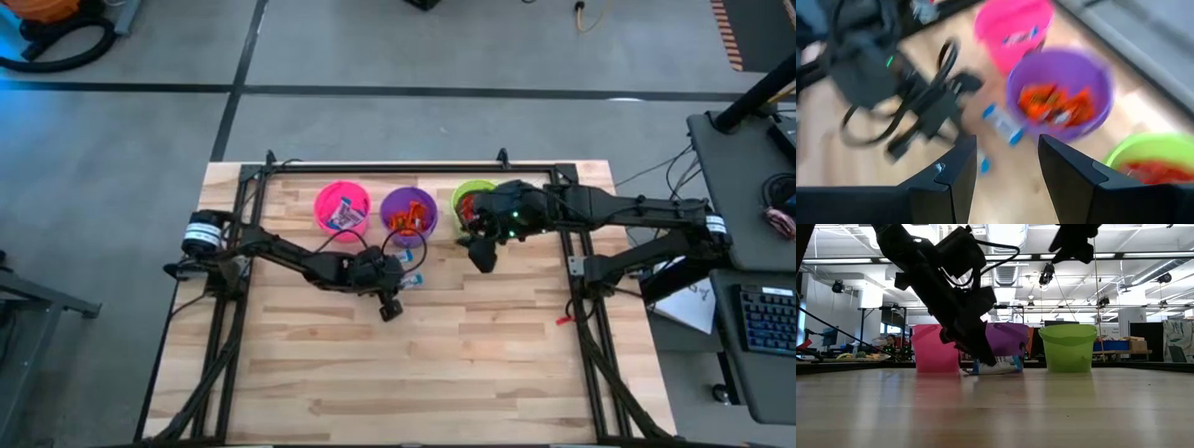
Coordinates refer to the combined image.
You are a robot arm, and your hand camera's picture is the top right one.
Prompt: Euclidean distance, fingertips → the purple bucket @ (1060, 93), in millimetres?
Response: 287

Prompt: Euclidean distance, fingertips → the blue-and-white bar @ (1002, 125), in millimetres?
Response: 283

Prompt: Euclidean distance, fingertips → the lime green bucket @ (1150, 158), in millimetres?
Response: 252

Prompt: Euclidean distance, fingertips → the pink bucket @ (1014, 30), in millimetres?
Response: 412

